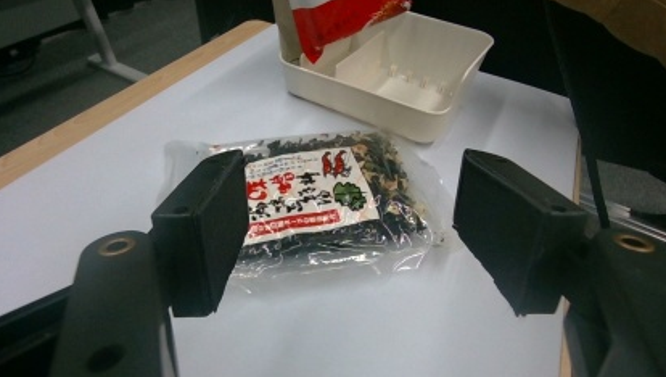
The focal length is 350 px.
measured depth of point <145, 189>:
13.5 inches
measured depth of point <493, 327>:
10.7 inches
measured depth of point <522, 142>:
17.1 inches
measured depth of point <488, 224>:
3.7 inches
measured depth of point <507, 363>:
10.0 inches
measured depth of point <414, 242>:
12.1 inches
